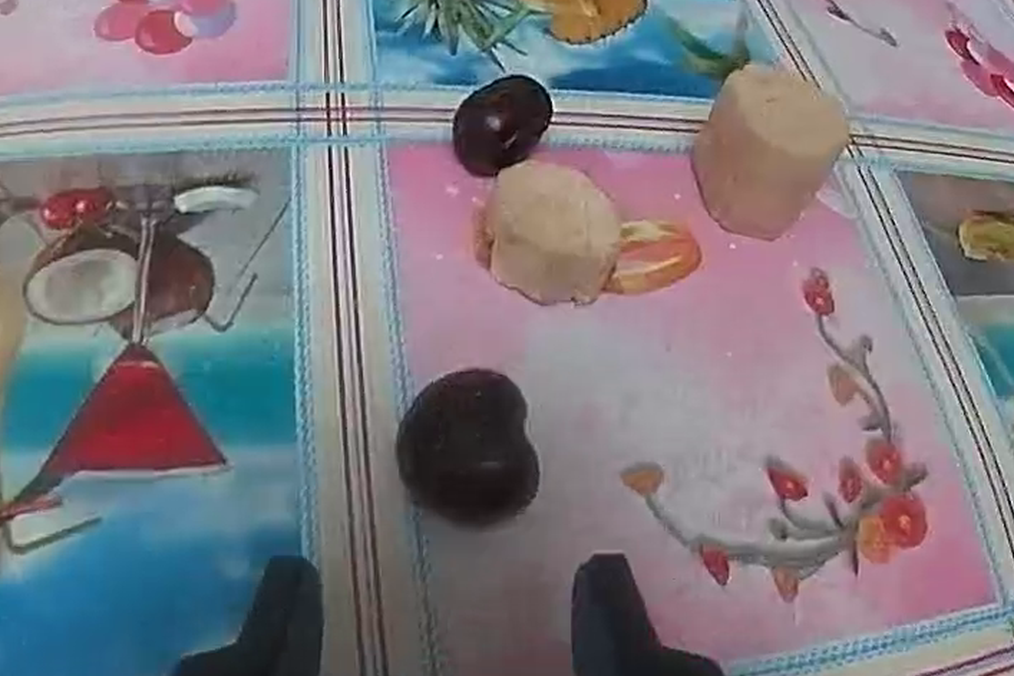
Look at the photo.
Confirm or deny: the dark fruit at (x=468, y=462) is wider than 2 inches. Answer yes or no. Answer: No.
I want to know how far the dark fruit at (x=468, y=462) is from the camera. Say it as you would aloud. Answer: Six inches.
